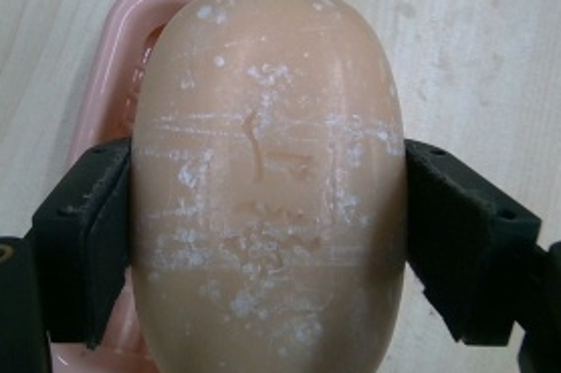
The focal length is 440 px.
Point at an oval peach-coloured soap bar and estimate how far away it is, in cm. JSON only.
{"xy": [269, 158], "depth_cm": 7.5}
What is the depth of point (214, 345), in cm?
7.4
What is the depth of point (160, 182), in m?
0.079
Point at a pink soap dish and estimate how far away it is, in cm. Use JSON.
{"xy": [150, 3], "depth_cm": 13.2}
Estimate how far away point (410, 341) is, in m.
0.152
